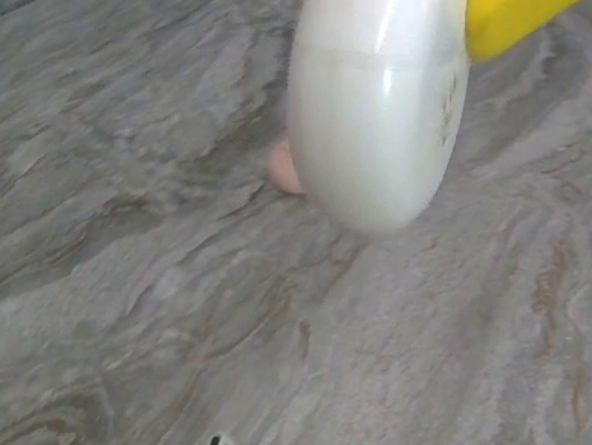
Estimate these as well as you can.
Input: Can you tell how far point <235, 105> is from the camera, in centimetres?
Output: About 47.6 centimetres
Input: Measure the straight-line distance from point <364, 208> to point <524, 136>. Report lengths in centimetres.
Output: About 32.3 centimetres
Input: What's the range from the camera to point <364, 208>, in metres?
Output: About 0.091 metres
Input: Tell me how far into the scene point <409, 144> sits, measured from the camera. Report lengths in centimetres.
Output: About 8.6 centimetres
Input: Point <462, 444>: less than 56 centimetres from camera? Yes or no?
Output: Yes
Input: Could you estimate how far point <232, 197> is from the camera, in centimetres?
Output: About 39.2 centimetres
